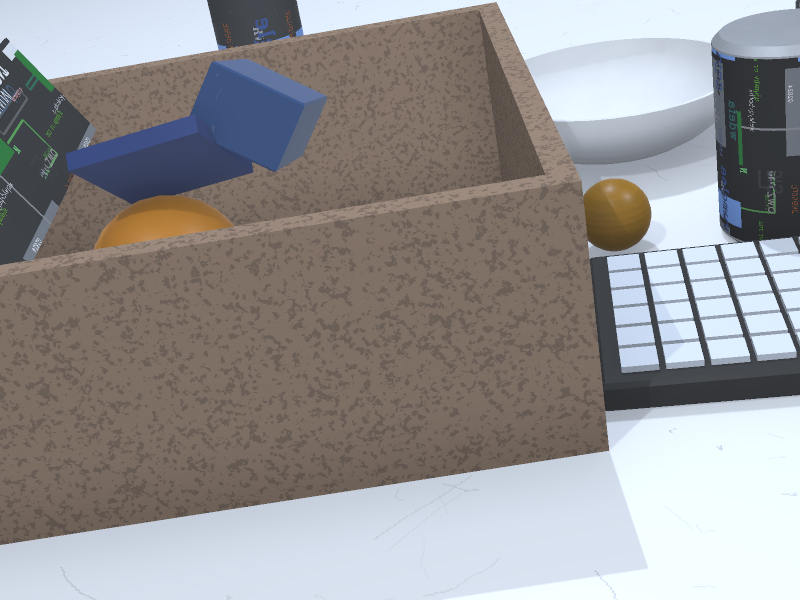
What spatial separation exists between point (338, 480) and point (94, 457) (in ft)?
0.327

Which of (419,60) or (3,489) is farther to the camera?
(419,60)

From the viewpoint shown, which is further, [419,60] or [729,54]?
[419,60]

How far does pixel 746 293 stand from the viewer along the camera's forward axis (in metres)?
0.552

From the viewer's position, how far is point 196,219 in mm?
588

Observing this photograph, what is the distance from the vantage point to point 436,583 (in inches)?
17.00

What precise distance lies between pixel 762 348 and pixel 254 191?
0.350 metres

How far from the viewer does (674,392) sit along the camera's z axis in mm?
503

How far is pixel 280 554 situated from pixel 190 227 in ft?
0.623

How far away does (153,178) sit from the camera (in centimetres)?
58.8

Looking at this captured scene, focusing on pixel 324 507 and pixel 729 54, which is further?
pixel 729 54

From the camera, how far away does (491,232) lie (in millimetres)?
442

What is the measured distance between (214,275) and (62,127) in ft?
0.808

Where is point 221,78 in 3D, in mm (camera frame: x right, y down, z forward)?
(-84, -104, 554)

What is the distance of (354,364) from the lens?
466 millimetres

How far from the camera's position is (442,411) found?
1.563ft

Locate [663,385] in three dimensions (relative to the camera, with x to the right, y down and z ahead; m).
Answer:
(0.112, 0.036, 0.502)
